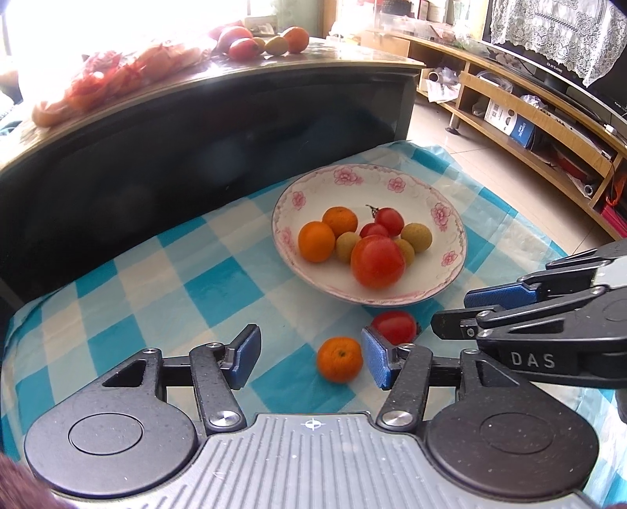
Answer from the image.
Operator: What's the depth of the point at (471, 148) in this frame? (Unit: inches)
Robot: 42 in
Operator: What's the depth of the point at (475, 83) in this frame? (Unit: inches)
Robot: 34 in
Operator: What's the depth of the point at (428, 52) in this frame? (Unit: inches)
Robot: 45 in
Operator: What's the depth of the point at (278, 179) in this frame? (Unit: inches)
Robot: 14 in
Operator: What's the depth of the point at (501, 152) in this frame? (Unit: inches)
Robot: 42 in
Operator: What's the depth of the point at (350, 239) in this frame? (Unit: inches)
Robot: 10 in
